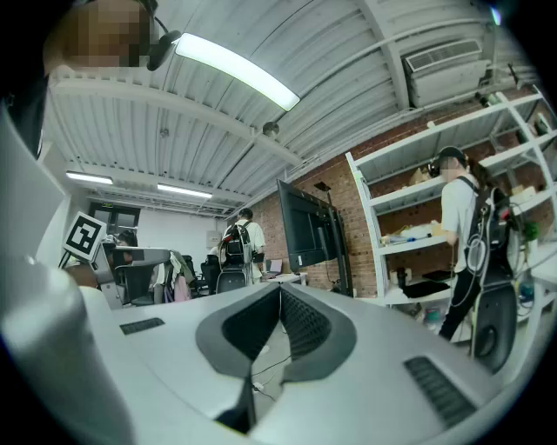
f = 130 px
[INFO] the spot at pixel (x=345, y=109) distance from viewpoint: 4.6 feet.
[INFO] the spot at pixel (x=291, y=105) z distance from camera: 3.5 feet.
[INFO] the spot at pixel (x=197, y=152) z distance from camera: 6.3 feet.
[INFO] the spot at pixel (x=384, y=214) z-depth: 4.5 feet.
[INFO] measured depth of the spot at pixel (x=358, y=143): 5.4 feet.
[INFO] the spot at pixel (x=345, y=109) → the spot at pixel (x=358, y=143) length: 1.8 feet.
